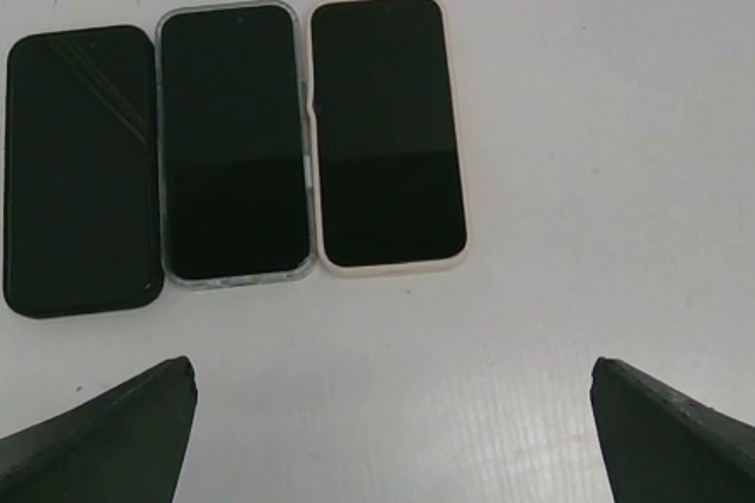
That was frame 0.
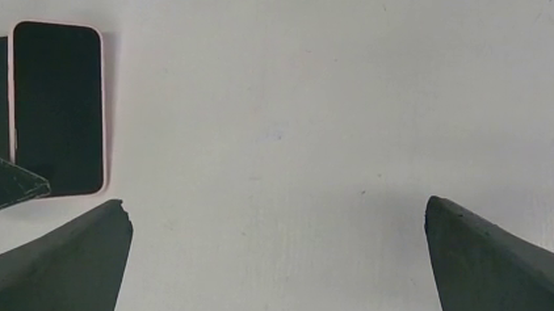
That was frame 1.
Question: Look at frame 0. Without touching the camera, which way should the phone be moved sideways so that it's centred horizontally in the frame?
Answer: right

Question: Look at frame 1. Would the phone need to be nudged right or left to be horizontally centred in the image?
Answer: right

